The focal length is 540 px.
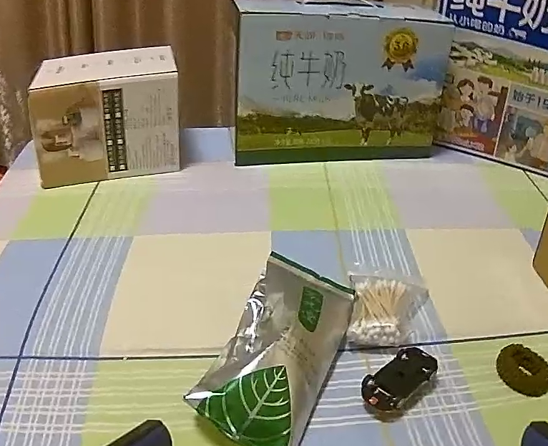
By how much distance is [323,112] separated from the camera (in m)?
0.671

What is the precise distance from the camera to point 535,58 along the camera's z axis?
64.6 centimetres

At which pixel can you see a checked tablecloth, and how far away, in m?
(133, 271), 0.504 m

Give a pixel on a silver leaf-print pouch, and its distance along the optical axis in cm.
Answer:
[276,371], 35.2 cm

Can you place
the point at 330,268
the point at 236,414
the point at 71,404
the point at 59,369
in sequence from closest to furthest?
the point at 236,414, the point at 71,404, the point at 59,369, the point at 330,268

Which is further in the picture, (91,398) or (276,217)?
(276,217)

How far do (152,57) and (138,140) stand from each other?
0.112 metres

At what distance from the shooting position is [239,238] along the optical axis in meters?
0.553

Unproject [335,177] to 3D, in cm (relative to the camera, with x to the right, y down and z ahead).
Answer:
(7.7, -5.9, 67.5)

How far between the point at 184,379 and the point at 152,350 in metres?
0.043

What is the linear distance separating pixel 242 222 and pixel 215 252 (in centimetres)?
6.2

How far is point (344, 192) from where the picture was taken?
64.3 cm

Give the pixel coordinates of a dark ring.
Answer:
[523,368]

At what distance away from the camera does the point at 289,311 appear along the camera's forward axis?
1.296 ft

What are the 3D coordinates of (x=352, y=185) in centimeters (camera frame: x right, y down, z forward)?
(9.6, -4.7, 65.8)

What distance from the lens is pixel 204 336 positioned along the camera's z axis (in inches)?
17.08

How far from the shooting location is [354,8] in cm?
64.1

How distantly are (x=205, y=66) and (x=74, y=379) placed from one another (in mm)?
1324

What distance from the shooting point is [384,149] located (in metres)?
0.714

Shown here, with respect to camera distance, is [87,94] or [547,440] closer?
[547,440]

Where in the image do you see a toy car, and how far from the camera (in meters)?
[399,379], 0.369 meters
